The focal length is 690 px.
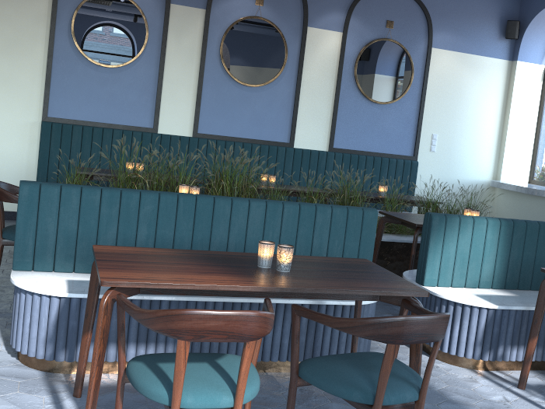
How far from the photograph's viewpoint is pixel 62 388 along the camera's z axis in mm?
3505

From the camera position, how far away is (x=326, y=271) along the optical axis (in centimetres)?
332

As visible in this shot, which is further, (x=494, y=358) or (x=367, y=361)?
(x=494, y=358)

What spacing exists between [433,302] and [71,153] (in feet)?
16.0

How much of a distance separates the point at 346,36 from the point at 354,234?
487cm

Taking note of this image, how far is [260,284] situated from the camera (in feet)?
9.52

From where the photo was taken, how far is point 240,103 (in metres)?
8.47

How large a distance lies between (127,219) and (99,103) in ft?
14.1

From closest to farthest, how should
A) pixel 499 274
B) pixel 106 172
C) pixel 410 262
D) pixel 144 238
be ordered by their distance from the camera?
1. pixel 144 238
2. pixel 499 274
3. pixel 410 262
4. pixel 106 172

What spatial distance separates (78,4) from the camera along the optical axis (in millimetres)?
7764

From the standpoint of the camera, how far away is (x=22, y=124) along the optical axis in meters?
7.78

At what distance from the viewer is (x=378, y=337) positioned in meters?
2.55

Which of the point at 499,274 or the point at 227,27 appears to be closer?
the point at 499,274

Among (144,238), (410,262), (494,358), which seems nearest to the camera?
(144,238)

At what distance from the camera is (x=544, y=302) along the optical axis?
4.11 m

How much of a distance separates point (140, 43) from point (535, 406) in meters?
5.91

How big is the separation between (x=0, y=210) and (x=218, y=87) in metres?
3.99

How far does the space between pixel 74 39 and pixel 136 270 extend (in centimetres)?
557

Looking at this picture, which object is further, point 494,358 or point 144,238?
point 494,358

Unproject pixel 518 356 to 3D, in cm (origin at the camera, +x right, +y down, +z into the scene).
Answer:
(161, 99, 449)

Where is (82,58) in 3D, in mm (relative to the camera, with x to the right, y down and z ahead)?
(-2167, -1661, 7859)

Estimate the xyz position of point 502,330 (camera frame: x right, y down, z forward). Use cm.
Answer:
(148, 81, 442)

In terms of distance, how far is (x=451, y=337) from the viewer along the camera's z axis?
447cm
